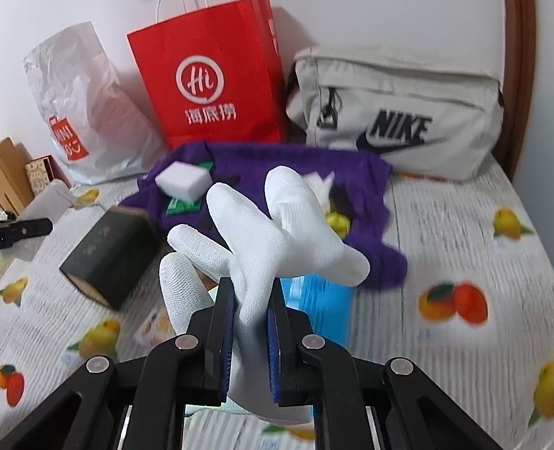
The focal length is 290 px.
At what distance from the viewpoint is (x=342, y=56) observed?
0.355m

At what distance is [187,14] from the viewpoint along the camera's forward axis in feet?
1.110

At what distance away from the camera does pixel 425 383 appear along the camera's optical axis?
59 mm

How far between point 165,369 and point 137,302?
28.5 cm

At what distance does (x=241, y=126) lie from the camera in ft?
1.535

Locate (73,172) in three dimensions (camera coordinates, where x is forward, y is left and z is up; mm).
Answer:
(528, 463, 116)

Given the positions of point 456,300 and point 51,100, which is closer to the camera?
point 456,300

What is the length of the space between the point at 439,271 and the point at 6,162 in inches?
46.96

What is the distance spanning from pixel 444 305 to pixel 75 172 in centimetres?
70.8

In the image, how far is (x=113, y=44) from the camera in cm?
47.1

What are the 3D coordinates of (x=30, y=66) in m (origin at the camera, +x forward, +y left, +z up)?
(0.306, 0.432, 0.280)

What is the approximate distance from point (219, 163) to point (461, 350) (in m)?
0.457

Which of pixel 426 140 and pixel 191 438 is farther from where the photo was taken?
pixel 426 140

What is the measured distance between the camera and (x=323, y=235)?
12.6 cm

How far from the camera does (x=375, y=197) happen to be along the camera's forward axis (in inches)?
13.56

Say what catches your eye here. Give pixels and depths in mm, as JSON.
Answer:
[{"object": "white glove", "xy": [267, 232], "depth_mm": 117}]

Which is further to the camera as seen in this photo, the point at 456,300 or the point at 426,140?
the point at 426,140

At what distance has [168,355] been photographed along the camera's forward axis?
0.067 m
